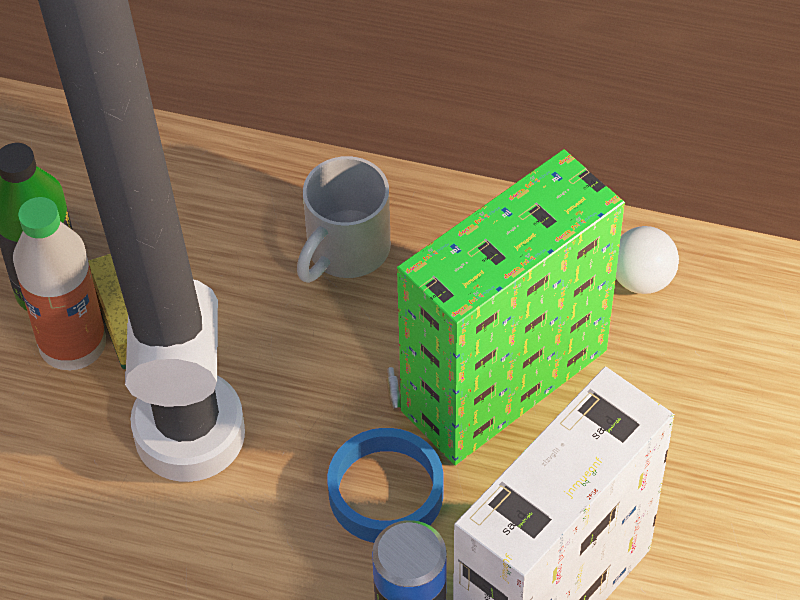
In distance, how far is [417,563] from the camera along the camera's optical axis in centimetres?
150.9

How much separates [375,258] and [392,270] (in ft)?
0.071

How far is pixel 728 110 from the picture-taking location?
2.804 metres

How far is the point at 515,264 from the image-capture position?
5.124 feet

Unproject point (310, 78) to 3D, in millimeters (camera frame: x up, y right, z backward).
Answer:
(297, -120, -2846)

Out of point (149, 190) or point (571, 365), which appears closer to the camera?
point (149, 190)

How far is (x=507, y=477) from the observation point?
1463 mm

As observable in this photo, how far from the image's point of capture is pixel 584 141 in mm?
2779

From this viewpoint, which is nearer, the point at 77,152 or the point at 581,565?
the point at 581,565

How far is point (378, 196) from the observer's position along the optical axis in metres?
1.808

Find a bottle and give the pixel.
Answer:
(58, 288)

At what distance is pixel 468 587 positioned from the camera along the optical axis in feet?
4.938

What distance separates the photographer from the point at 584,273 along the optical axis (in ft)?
5.345

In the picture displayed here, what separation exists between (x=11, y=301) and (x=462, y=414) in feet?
1.370

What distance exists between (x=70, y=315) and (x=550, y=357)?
1.262ft

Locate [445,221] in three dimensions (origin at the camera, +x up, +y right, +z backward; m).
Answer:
(0.068, 0.039, -1.842)

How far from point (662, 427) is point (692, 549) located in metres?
0.210
